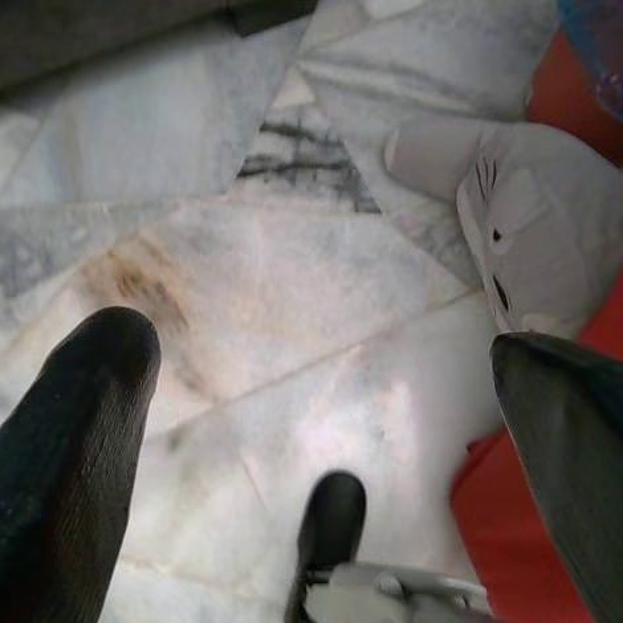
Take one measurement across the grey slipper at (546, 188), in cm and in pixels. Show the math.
Real size ≈ 16.6 cm
Edges: (468, 244), (596, 154)
Apparent size = sqrt((596 - 468)^2 + (244 - 154)^2) = 156 px
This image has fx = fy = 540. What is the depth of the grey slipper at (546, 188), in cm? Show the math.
Distance = focal length * real size / apparent size = 540 * 16.6 / 156 = 57.5 cm
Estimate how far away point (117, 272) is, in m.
0.705
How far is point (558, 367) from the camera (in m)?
0.080
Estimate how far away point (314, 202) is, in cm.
73.2
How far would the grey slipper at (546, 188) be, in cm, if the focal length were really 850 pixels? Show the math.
Distance = focal length * real size / apparent size = 850 * 16.6 / 156 = 90.4 cm
